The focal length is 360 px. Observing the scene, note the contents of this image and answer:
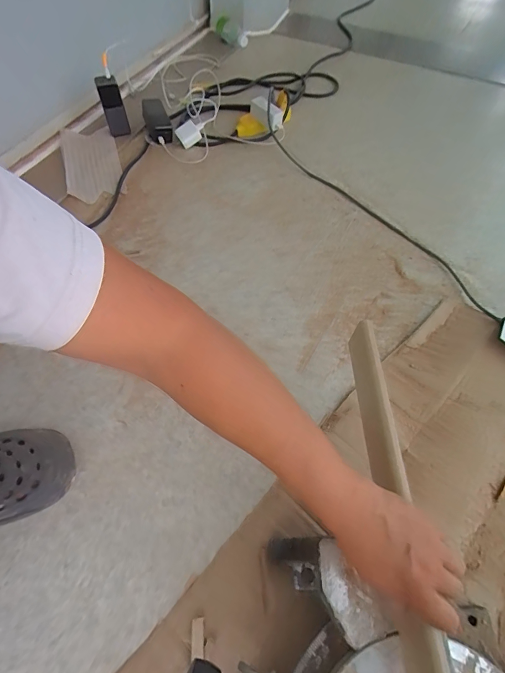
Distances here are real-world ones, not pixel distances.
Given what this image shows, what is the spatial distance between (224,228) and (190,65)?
2.324 feet

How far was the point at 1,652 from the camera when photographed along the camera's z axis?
43.2 cm

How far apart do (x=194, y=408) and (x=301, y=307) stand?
17.25 inches

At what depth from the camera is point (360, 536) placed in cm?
33.0

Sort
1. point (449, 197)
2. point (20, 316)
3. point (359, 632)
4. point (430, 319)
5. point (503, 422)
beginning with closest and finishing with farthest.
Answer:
point (20, 316) < point (359, 632) < point (503, 422) < point (430, 319) < point (449, 197)

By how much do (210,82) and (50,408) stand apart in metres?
1.004

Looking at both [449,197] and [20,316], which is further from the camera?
[449,197]

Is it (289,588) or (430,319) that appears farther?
(430,319)

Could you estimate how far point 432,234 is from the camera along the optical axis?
799 mm

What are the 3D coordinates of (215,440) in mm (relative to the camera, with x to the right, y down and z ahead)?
(-60, 168, 579)

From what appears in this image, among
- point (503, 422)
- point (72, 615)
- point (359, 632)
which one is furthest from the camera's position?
point (503, 422)

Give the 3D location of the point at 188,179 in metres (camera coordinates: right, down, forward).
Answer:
(-0.165, -0.405, 0.930)

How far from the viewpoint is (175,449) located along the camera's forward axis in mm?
564

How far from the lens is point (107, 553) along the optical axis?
487 millimetres

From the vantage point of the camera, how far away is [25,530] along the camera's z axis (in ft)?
1.619

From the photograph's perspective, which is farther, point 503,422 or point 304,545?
point 503,422

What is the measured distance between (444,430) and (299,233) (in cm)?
49.9

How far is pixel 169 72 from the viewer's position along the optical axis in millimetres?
1168

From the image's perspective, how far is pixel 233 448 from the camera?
1.880 ft

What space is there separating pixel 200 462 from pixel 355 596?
0.869 feet

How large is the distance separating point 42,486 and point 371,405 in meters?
0.447

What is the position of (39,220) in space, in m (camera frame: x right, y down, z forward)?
(-0.128, -0.069, 0.216)

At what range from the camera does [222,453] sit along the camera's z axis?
1.866 ft
